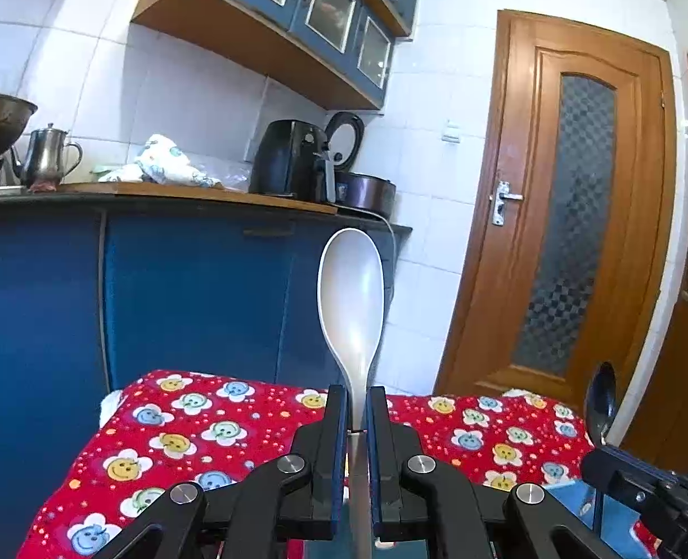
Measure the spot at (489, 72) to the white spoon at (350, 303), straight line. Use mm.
1574
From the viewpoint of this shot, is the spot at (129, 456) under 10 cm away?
No
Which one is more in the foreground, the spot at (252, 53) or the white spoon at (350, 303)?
white spoon at (350, 303)
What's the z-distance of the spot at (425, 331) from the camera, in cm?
148.9
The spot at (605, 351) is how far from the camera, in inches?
43.6
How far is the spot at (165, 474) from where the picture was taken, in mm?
208
